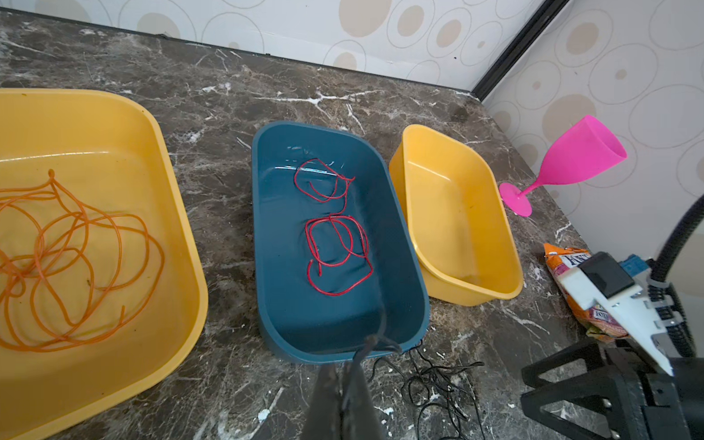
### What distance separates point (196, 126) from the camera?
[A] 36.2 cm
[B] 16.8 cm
A

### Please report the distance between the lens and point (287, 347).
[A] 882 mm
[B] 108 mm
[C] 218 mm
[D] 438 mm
C

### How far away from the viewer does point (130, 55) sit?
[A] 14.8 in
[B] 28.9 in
A

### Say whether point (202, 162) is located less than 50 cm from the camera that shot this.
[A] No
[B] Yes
B

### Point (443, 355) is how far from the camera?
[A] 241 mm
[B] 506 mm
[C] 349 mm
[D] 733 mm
C

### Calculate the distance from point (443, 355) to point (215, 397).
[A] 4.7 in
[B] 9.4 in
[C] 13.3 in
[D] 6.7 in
B

